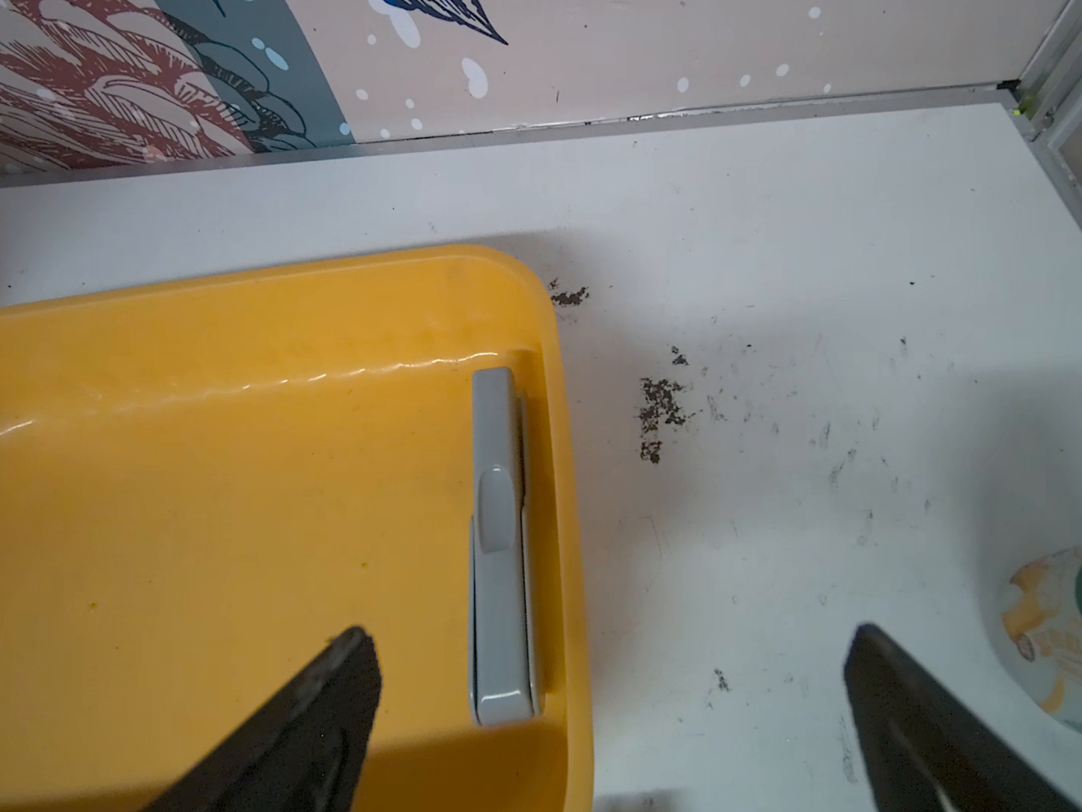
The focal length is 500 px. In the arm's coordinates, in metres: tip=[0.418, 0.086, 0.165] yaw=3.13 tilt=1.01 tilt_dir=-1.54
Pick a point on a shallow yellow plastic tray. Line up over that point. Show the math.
Shallow yellow plastic tray: at (183, 464)
Spot straight below the gripper: (636, 674)
Error right in the picture ≈ -0.244 m
Error up in the picture ≈ 0.089 m
Picture right, in the arm's axes = (cos(yaw), sin(yaw)) = (cos(3.13), sin(3.13)) = (-1.000, 0.012)
Picture up, in the arm's axes = (-sin(yaw), cos(yaw)) = (-0.012, -1.000)
Move = error right × picture right + error up × picture up = -0.244 × (-1.000, 0.012) + 0.089 × (-0.012, -1.000) = (0.243, -0.092) m
New position = tip + move = (0.418, 0.086) + (0.243, -0.092) = (0.661, -0.006) m
Length of the move = √(0.243² + (-0.092)²) = 0.260 m
Already lined up (within 0.02 m)? 0.260 ≥ 0.02, so no
